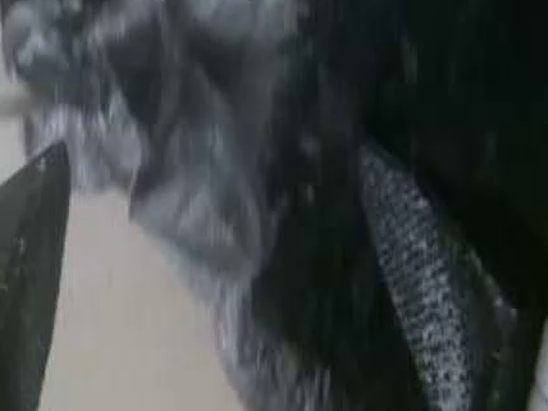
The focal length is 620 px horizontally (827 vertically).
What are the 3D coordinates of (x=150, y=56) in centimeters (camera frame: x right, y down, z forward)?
(-2.6, -2.4, 12.9)

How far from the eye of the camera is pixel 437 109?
130mm

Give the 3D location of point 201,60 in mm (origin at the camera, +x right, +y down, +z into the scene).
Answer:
(-15, -23, 129)

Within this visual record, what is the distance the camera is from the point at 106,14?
13.0 centimetres

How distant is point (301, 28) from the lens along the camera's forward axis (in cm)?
12.4

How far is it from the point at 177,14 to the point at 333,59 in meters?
0.03

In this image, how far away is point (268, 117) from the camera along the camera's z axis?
13.0 centimetres

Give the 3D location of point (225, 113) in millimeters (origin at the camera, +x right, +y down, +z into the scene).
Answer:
(-10, -15, 131)

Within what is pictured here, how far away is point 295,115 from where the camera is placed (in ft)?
0.43

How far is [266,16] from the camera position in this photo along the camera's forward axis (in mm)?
123

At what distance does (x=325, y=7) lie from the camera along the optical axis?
0.400 ft

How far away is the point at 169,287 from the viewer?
221mm

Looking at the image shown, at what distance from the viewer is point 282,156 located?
13.3cm

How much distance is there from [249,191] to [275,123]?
0.51 inches
